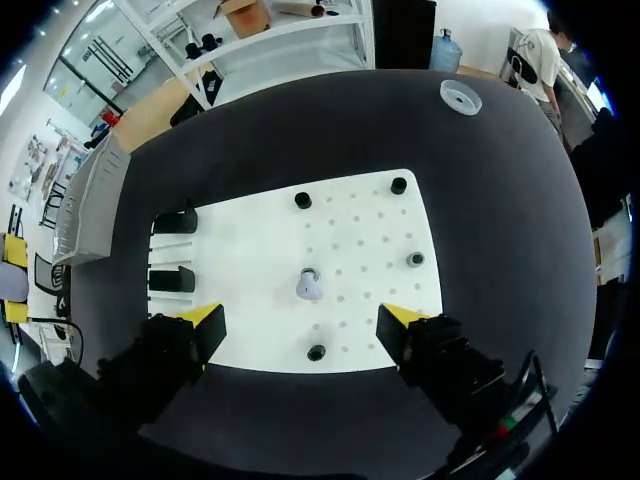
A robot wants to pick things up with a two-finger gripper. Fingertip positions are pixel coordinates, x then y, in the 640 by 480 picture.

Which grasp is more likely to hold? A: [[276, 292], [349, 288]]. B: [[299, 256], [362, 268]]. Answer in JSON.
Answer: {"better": "A", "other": "slips"}

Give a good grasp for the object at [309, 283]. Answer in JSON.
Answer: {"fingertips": [[277, 295], [347, 281]]}

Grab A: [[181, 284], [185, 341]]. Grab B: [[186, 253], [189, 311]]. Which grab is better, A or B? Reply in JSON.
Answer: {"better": "B", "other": "finger_hits_object"}

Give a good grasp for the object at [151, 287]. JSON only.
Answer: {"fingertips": [[178, 261], [178, 303]]}

